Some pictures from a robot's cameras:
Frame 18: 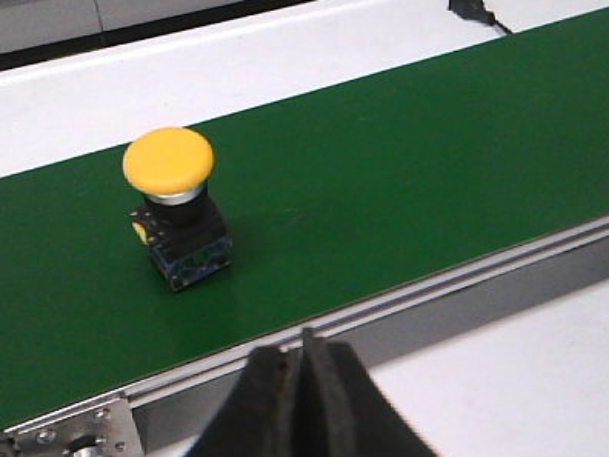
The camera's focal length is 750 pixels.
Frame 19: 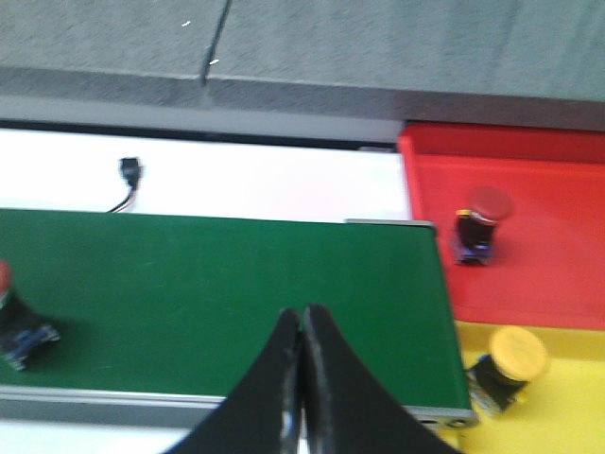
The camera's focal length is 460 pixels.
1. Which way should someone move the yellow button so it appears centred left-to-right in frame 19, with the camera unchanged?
left
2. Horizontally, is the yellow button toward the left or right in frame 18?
left
